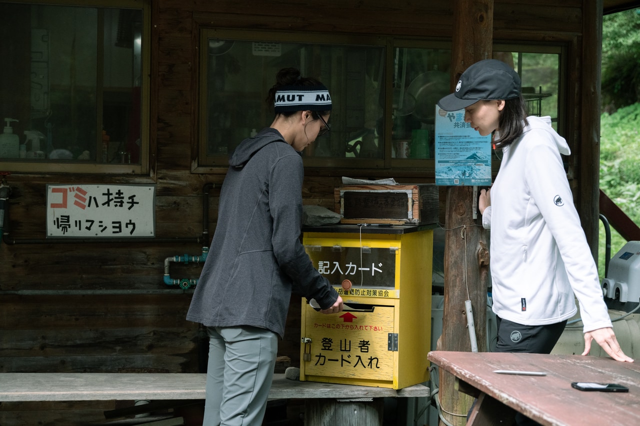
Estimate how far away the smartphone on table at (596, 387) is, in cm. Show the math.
Edges: (571, 386), (628, 388)
Physical size ≈ 16.6 cm
Size in pixels = √((628 − 571)² + (388 − 386)²) = 57 px
Focal length ≈ 660 px
Distance from the camera = focal length × physical size ÷ size in pixels = 660 × 16.6 ÷ 57 = 192.2 cm
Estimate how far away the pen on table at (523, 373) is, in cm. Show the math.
Edges: (493, 371), (546, 374)
Physical size ≈ 16.8 cm
Size in pixels = √((546 − 493)² + (374 − 371)²) = 53 px
Distance from the camera = focal length × physical size ÷ size in pixels = 660 × 16.8 ÷ 53 = 209.2 cm
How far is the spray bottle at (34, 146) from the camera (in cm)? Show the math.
Edges: (34, 130), (34, 159)
Physical size ≈ 21.6 cm
Size in pixels = 159 − 130 = 29 px
Distance from the camera = focal length × physical size ÷ size in pixels = 660 × 21.6 ÷ 29 = 491.6 cm
